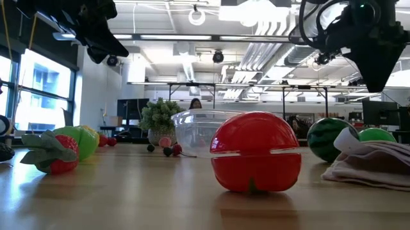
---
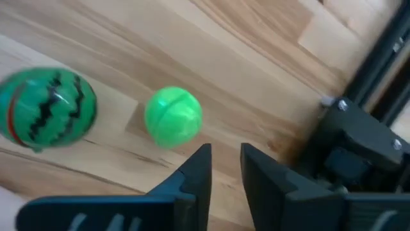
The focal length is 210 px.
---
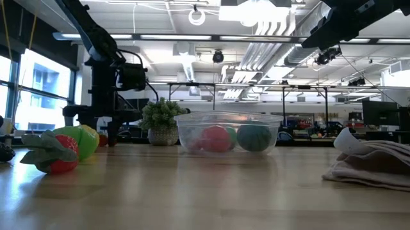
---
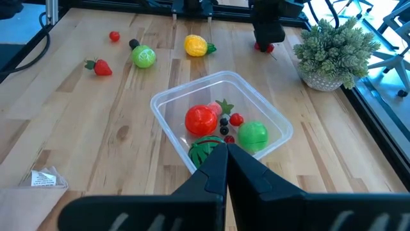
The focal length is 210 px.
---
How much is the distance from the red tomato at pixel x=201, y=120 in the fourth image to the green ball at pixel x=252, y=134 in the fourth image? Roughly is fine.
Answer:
81 mm
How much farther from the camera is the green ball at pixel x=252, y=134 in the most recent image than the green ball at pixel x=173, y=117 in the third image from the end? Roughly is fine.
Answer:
139 mm
